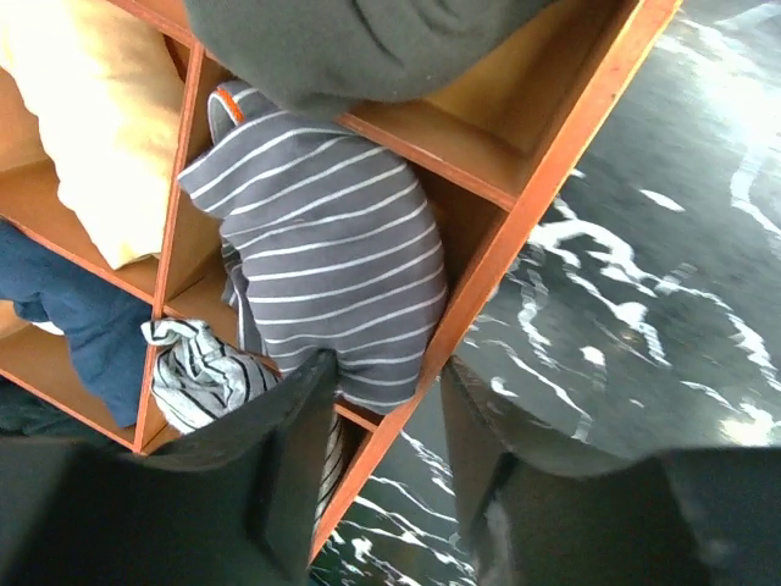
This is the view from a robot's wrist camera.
Query: Compute the depth of the grey cloth at 330,226 in camera coordinates. (Unit: m)
Result: 0.120
Query: How wide must the gripper open to fit around the grey cloth at 330,226, in m?
Result: 0.072
